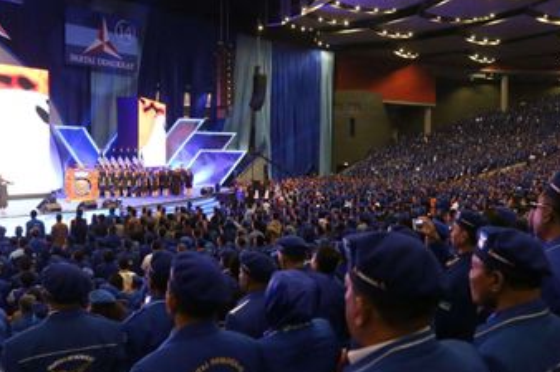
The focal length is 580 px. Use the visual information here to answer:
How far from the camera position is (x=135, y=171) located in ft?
71.6

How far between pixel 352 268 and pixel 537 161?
28.1 meters

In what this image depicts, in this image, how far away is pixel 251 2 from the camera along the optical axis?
78.7 ft

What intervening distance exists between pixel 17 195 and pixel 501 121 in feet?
95.1

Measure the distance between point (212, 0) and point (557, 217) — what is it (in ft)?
74.4

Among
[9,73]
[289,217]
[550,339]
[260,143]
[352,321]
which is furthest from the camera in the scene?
[260,143]

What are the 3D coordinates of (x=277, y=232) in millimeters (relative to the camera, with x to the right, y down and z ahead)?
(-5, 685, 8635)

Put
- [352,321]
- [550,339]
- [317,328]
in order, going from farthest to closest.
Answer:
[317,328]
[550,339]
[352,321]

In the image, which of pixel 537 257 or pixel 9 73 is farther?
pixel 9 73

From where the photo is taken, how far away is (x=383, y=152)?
111 ft

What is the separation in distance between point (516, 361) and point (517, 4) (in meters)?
25.0

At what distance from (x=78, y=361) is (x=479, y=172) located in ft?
88.0

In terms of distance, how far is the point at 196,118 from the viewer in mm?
25430

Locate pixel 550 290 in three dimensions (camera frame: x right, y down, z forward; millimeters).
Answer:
(1124, 432, 2296)

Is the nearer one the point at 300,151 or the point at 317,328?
the point at 317,328

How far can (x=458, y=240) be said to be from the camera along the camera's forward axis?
11.9 feet

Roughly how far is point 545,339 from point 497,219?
2452mm

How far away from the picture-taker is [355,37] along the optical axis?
3049 centimetres

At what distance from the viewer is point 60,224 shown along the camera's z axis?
32.2 feet

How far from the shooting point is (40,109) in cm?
1895

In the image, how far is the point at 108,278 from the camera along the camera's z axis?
609 cm

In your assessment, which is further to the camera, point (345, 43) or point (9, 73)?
point (345, 43)

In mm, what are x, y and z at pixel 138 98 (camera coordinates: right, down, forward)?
(-5310, -3362, 22961)
